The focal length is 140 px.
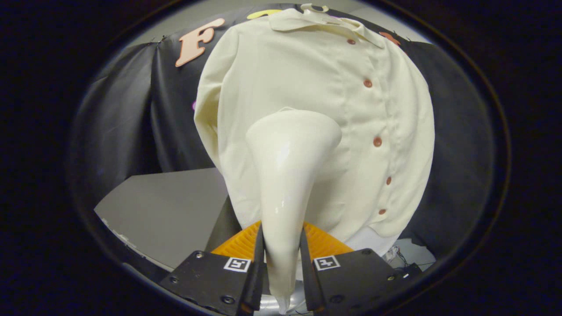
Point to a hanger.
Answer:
(314,7)

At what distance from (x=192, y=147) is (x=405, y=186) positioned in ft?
2.48

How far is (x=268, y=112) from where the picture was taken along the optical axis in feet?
0.52

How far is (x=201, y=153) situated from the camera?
584 millimetres

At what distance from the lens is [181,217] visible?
17.3 centimetres

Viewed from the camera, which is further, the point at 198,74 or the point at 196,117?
the point at 198,74

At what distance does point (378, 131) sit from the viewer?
165 millimetres

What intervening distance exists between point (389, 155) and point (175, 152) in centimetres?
77.0

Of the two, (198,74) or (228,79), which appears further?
(198,74)

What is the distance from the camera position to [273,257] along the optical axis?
0.339ft

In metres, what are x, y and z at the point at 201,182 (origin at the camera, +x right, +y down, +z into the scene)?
(-0.180, 0.046, 0.273)

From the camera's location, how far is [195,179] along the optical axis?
11.32 inches

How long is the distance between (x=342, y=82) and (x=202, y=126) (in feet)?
0.65

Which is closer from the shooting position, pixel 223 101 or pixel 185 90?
pixel 223 101

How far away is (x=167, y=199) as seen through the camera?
0.694 ft

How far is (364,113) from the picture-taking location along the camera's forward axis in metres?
0.16

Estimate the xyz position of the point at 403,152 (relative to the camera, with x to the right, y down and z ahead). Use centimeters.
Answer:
(19.1, -2.1, 17.3)

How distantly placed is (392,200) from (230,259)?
26.8cm
